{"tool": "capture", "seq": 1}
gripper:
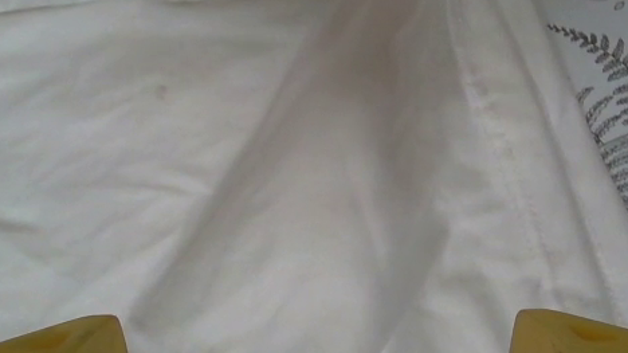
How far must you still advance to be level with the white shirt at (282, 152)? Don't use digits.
One hundred twelve millimetres.
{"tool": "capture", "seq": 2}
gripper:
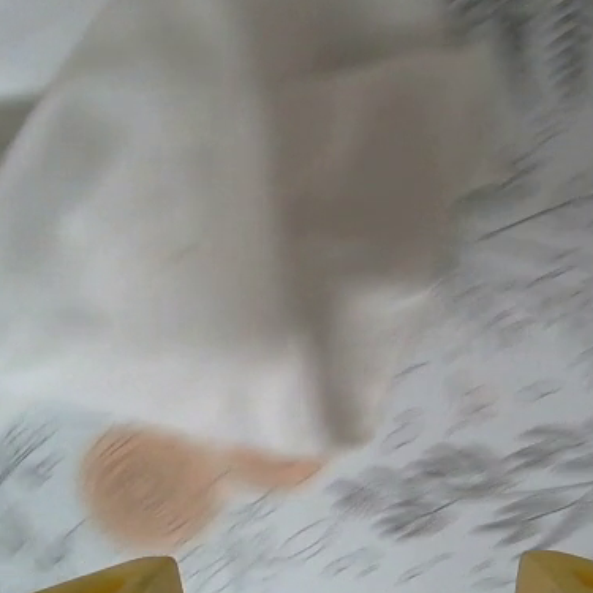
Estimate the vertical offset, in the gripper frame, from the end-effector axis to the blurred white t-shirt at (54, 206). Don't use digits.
Up thirty-six millimetres.
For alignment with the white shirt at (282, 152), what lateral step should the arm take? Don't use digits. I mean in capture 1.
Left twelve millimetres.
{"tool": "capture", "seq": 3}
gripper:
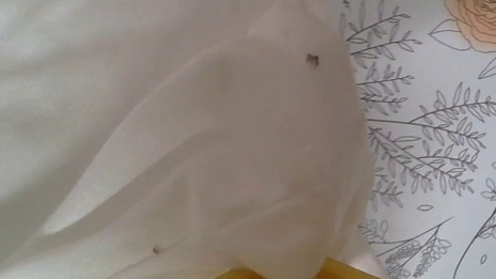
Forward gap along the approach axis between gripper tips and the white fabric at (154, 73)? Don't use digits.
Sixty-seven millimetres.
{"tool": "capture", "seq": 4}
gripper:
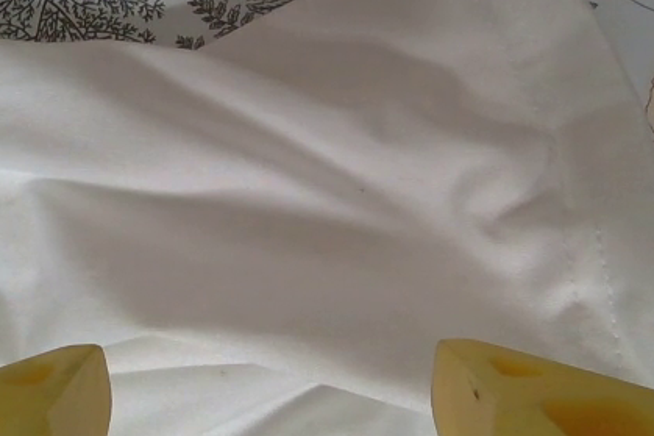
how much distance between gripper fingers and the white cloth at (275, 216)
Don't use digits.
Sixty-six millimetres.
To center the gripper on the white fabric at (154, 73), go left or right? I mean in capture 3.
Left.
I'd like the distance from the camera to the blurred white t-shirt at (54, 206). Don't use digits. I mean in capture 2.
One hundred sixty-eight millimetres.
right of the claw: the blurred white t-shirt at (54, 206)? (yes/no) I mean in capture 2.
No.
